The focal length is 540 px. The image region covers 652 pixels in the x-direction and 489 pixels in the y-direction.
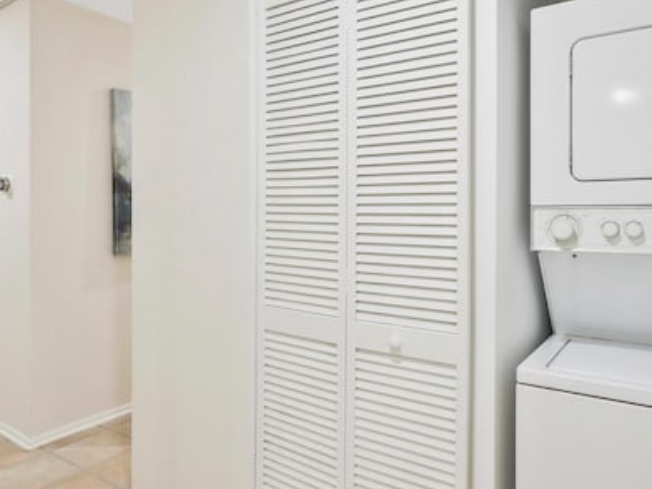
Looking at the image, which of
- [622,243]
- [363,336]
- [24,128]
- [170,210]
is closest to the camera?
[622,243]

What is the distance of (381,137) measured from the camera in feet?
5.27

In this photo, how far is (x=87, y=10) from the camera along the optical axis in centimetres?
326

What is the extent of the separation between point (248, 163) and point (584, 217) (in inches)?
44.1

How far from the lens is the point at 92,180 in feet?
10.9

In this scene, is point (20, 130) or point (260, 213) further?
point (20, 130)

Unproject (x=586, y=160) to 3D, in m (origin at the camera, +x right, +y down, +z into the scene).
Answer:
(0.68, -0.22, 1.41)

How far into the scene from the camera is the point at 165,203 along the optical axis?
231 centimetres

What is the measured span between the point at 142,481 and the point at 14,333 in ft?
4.34

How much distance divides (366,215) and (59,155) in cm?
227

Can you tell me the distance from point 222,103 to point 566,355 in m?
1.46

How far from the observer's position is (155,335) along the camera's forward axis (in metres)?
2.39

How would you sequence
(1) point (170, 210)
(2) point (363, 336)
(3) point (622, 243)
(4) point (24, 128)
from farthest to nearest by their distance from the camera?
(4) point (24, 128) → (1) point (170, 210) → (2) point (363, 336) → (3) point (622, 243)

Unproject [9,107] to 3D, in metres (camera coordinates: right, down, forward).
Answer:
(-1.84, -0.80, 3.16)

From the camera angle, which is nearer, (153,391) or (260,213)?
(260,213)

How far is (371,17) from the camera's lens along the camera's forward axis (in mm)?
1607

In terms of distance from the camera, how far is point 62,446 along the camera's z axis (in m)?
3.16

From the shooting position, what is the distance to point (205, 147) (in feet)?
6.99

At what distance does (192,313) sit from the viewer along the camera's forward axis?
221cm

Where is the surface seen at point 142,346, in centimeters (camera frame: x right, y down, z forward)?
(-81, 45, 245)

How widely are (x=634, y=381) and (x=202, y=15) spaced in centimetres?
191

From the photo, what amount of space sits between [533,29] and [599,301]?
0.81 metres
